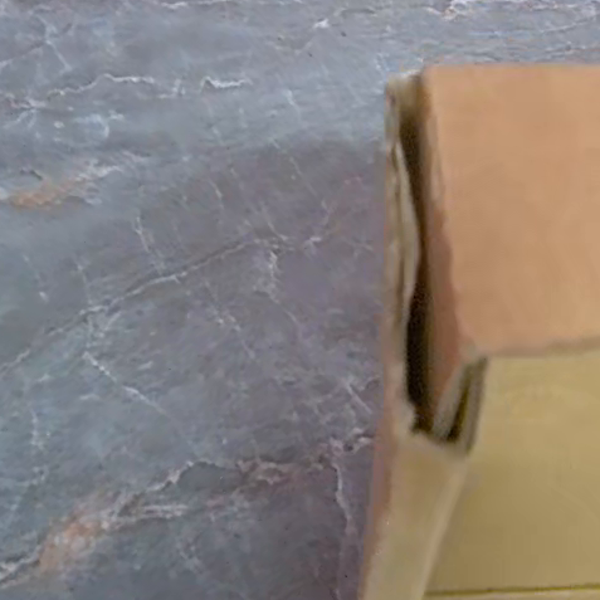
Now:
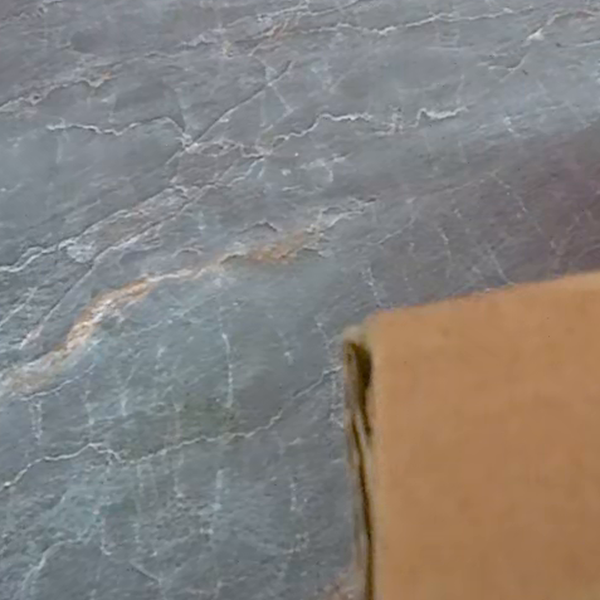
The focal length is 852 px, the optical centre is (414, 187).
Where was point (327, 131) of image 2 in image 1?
[106, 89]
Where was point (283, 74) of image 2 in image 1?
[64, 34]
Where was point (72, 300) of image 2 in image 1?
out of view
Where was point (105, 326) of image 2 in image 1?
out of view
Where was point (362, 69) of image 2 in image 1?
[148, 37]
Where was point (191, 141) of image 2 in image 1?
out of view
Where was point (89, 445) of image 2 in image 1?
out of view
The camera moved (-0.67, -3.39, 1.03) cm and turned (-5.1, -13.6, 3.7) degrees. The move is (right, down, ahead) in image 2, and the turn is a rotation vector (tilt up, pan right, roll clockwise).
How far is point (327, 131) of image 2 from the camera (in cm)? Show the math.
Match in image 1: (106, 89)
Lens distortion: small, but non-square pixels can throw off triangulation
Estimated depth ≈ 28.4 cm
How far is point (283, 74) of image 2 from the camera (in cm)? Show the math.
Match in image 1: (64, 34)
Lens distortion: small, but non-square pixels can throw off triangulation
Estimated depth ≈ 30.2 cm
